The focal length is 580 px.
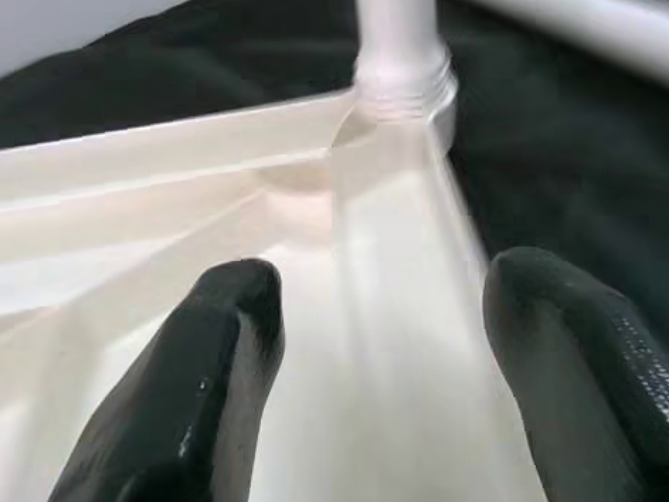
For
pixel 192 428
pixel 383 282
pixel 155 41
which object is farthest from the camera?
pixel 155 41

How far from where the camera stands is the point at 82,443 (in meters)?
0.062

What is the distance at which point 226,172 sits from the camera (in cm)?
23.8

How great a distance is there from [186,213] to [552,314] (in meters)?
0.192

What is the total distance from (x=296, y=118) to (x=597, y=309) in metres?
0.187

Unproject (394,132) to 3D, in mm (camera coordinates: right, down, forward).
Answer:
(25, -49, 238)

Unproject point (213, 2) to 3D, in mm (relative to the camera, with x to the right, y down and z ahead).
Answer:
(-107, -220, 503)

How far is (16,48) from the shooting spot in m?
0.431

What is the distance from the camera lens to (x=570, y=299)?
0.244 ft

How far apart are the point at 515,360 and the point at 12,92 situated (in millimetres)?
448

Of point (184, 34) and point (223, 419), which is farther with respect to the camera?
point (184, 34)

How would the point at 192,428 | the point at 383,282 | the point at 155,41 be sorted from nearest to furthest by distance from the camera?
the point at 192,428
the point at 383,282
the point at 155,41

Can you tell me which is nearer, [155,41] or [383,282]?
[383,282]

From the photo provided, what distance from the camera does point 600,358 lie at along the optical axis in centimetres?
6.5

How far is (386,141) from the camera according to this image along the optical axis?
0.239 m

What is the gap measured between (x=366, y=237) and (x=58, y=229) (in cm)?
13.4

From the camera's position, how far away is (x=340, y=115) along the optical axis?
242mm

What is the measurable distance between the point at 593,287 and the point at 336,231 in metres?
0.157

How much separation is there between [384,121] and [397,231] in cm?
5.0

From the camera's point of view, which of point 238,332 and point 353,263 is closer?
point 238,332

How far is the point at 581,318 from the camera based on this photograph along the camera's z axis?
7.0 centimetres

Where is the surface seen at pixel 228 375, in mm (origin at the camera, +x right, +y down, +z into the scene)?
(-12, 14, 66)

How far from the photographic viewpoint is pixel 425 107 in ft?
0.777
